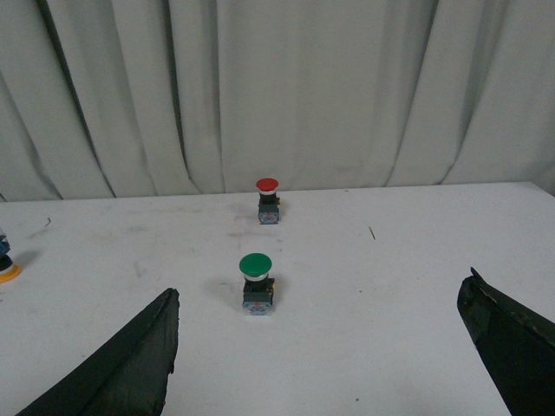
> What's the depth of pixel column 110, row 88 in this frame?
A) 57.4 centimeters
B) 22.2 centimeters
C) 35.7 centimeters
A
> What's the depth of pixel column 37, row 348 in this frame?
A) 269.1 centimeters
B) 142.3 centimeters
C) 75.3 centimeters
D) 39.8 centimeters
D
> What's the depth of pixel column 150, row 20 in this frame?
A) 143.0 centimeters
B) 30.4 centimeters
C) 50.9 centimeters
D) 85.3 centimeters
C
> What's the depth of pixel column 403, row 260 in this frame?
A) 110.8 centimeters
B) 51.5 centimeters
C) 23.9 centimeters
B
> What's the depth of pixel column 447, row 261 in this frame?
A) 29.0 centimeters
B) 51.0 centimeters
B
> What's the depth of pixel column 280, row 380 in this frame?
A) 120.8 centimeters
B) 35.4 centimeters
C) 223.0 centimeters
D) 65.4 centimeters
B
